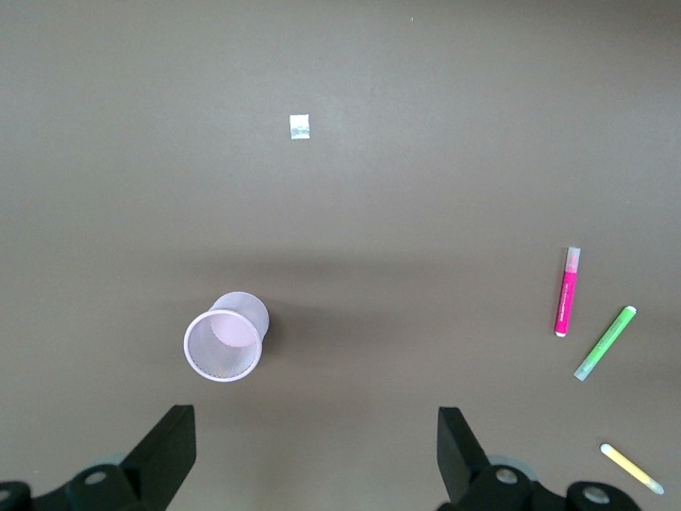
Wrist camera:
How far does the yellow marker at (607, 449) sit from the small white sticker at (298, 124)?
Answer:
26.8 inches
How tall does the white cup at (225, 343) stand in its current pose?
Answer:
3.7 inches
